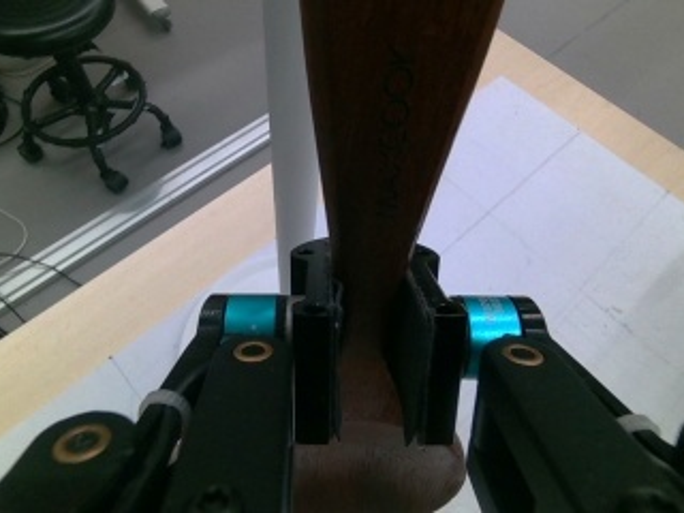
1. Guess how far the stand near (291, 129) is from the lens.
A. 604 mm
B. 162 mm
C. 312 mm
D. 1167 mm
B
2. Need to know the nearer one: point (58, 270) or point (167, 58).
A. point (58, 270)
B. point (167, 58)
A
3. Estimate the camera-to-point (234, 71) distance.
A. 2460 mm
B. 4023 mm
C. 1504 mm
C
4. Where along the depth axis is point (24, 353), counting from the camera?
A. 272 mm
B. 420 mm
B
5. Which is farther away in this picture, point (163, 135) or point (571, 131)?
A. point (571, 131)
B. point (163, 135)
B
